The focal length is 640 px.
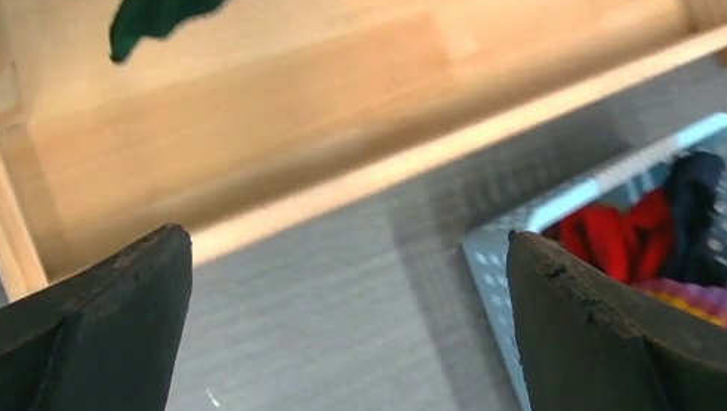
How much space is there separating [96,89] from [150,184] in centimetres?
5.8

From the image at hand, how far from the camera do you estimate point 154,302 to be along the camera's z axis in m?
0.123

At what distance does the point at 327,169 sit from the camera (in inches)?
15.56

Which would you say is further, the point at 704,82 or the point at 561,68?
the point at 704,82

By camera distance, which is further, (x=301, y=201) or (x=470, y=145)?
(x=470, y=145)

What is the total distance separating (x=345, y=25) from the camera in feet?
1.328

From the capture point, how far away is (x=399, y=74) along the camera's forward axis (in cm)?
42.0

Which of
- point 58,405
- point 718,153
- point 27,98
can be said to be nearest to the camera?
point 58,405

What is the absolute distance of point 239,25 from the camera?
375mm

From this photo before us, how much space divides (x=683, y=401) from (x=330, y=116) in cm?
34.1

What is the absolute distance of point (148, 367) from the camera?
0.395ft

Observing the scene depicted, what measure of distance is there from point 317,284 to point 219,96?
0.417ft

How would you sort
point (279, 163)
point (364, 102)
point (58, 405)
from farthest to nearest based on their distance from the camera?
point (364, 102) > point (279, 163) > point (58, 405)

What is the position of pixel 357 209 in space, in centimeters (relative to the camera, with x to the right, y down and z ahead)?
(-0.4, 0.2, 40.8)

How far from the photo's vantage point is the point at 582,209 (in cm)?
42.6

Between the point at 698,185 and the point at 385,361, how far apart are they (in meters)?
0.221

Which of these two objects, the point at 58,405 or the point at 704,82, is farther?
the point at 704,82

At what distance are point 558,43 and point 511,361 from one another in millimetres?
237

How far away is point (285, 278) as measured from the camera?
386 millimetres

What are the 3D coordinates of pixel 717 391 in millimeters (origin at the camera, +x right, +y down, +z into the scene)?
(35, 18, 64)

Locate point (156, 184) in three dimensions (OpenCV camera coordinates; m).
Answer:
(-0.114, -0.012, 0.351)

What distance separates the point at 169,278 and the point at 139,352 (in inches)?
0.79

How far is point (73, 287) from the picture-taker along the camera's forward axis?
0.106 m
